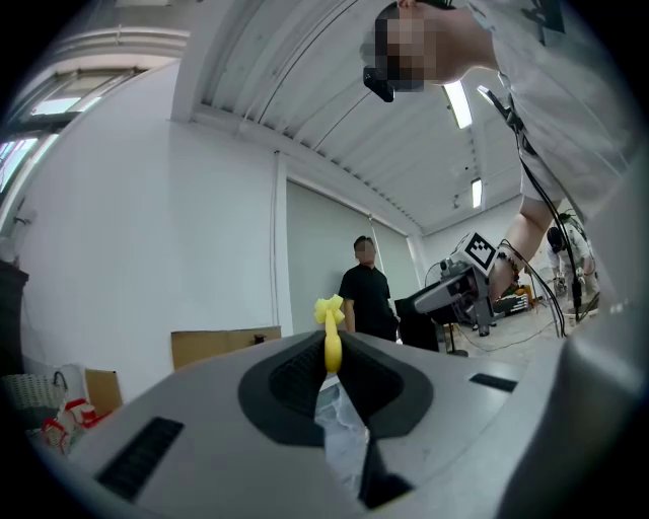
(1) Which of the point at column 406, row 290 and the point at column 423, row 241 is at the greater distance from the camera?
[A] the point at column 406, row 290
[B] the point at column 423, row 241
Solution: [B]
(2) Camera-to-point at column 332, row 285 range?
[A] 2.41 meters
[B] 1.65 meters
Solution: [B]
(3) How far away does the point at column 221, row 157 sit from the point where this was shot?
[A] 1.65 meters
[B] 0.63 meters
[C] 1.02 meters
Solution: [C]
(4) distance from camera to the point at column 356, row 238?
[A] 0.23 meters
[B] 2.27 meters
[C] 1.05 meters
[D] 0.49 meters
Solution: [B]
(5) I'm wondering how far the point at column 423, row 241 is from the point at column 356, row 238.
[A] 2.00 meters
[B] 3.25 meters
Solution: [B]
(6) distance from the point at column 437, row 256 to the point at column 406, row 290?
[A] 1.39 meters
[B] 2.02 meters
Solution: [B]
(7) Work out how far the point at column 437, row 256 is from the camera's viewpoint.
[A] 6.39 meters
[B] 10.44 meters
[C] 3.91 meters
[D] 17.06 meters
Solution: [C]
